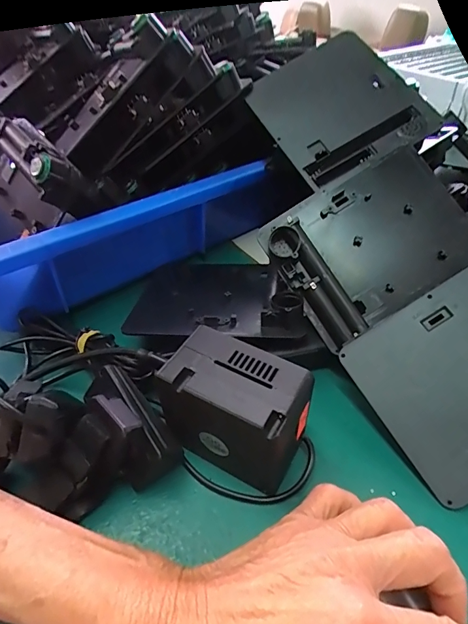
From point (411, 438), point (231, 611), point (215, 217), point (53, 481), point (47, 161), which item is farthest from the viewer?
point (215, 217)

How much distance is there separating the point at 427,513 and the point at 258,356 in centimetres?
13.2

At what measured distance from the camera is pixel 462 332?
0.26 metres

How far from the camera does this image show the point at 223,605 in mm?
164

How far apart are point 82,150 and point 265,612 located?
30.1 centimetres

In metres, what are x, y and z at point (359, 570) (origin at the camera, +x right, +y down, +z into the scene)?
(0.051, 0.105, 0.167)

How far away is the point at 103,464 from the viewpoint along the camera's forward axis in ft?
0.72

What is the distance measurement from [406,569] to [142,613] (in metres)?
0.11

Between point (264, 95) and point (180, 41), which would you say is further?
point (264, 95)

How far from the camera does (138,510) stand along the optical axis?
0.774 ft

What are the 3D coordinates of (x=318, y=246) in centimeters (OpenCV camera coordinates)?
(6.1, -4.7, 29.7)

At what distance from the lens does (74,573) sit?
0.17m

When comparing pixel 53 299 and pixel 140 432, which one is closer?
pixel 140 432

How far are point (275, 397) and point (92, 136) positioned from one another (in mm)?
232

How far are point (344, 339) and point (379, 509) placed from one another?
11.2 centimetres

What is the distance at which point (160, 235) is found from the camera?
34.2cm

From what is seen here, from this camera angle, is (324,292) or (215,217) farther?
(215,217)

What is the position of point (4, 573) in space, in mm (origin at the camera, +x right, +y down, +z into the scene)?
(-89, 101, 159)

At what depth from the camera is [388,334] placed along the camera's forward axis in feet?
0.89

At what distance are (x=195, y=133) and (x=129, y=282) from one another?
14.3cm

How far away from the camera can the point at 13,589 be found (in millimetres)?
156

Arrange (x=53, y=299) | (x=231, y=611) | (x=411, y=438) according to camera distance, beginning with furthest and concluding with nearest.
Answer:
1. (x=53, y=299)
2. (x=411, y=438)
3. (x=231, y=611)

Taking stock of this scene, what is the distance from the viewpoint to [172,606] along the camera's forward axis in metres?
0.17
